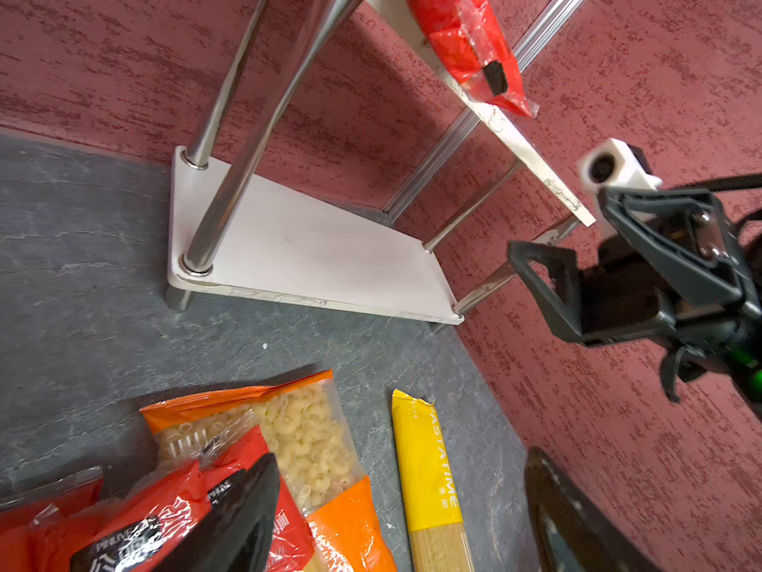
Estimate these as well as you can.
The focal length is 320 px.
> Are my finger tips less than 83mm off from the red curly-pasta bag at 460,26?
no
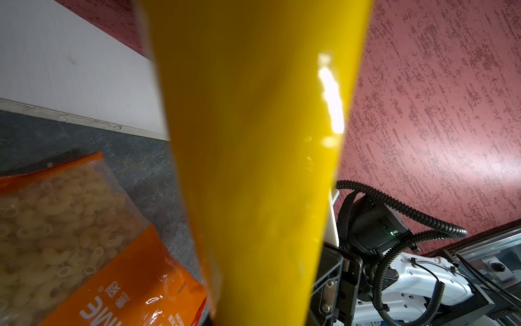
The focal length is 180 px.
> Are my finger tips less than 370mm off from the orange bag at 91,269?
yes
